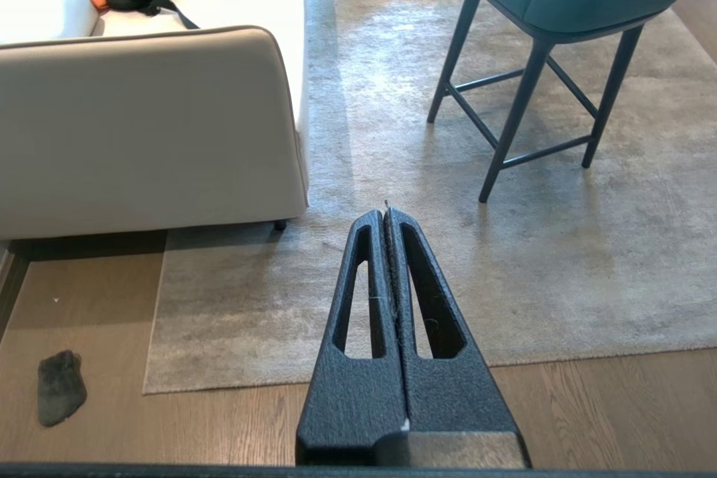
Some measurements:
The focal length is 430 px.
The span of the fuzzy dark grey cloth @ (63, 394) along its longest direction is 16 cm.
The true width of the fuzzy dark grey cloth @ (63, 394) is 11 cm.
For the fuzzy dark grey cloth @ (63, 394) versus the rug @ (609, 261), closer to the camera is the fuzzy dark grey cloth.
